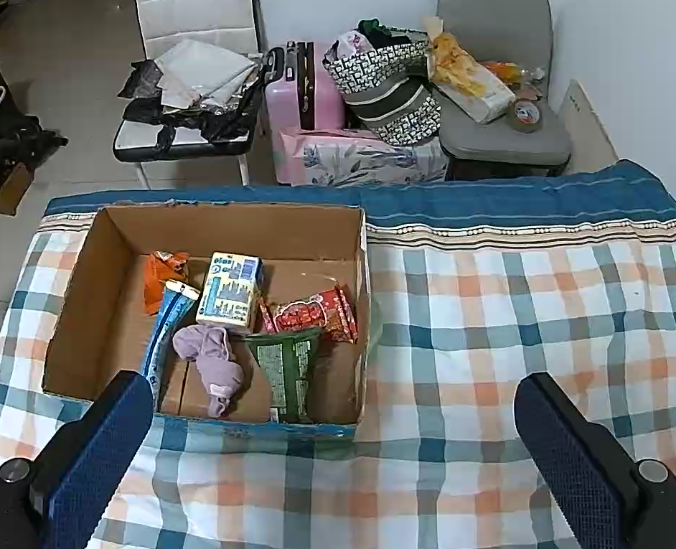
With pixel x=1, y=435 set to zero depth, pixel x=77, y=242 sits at 6.2 in.
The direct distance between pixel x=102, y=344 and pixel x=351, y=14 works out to 47.6 in.
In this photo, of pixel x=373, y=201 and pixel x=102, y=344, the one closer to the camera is pixel x=102, y=344.
